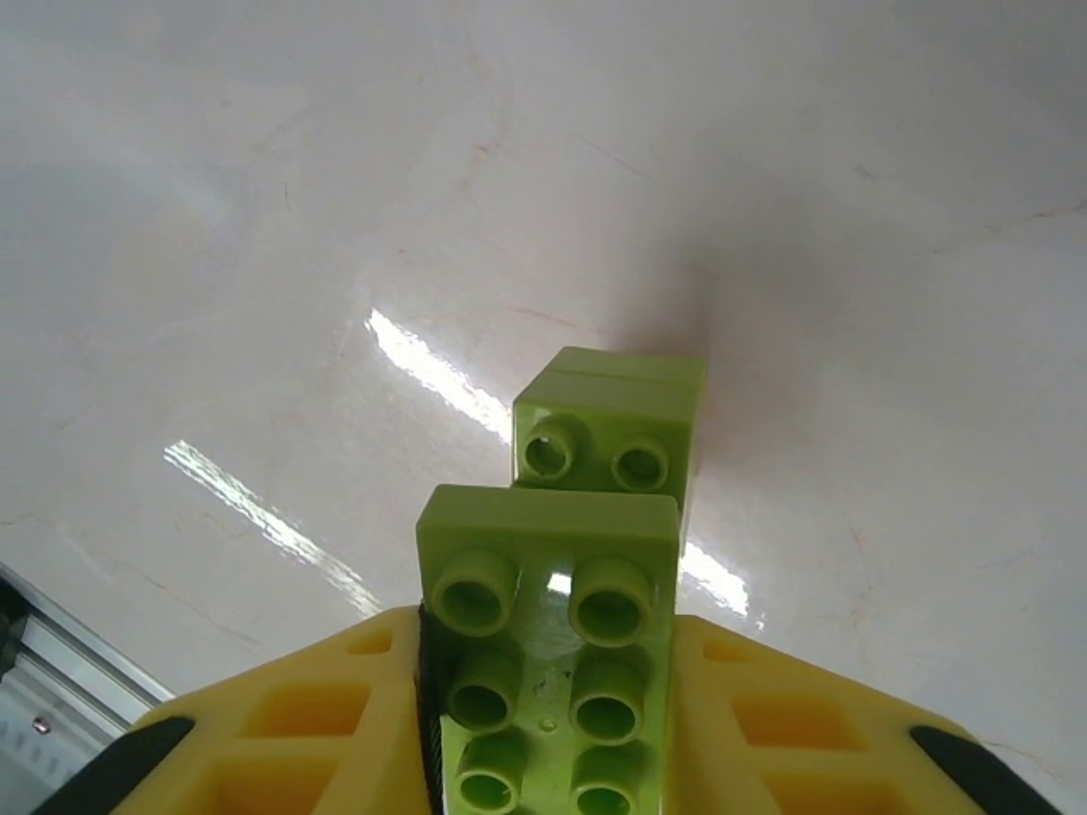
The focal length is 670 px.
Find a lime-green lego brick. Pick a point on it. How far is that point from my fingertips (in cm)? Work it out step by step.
Where the fingertips would meet: at (549, 646), depth ≈ 9.4 cm
Lime-green lego brick: at (590, 432), depth ≈ 11.2 cm
Ahead = object depth - fingertip depth = 11.2 - 9.4 = 1.8 cm
Right of the fingertips ≈ 0.7 cm
Down from the fingertips ≈ -3.0 cm
Total distance = √(ahead² + right² + down²) = √(1.8² + 0.7² + (-3.0)²) = 3.6 cm
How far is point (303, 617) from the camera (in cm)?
26.2
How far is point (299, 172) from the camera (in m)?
0.20
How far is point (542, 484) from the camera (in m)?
0.12
